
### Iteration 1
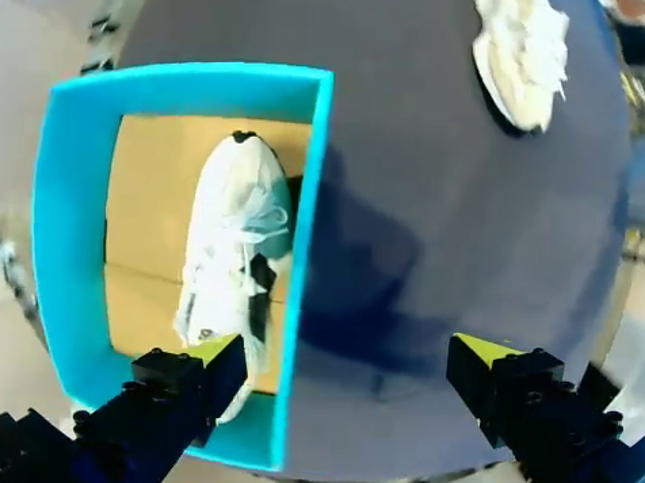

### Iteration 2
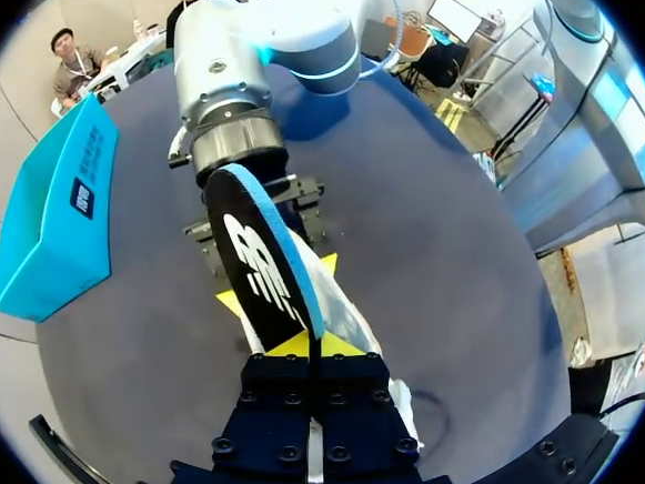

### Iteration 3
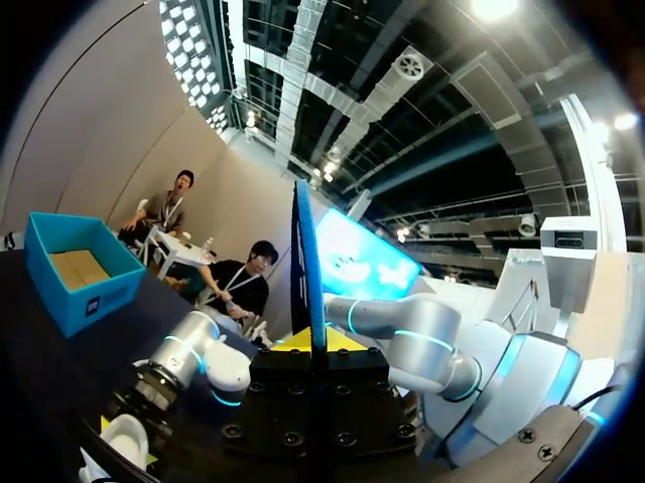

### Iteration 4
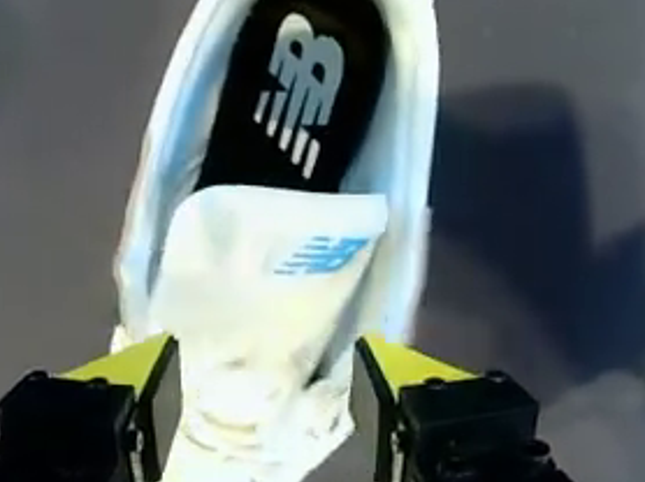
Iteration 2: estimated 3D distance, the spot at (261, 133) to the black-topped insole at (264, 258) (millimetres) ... 80
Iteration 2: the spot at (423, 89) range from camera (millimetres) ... 1716
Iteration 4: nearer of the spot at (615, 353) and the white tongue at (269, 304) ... white tongue at (269, 304)
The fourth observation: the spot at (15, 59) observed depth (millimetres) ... 213
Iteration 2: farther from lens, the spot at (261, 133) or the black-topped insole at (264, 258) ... spot at (261, 133)
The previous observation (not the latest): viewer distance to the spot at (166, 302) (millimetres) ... 682
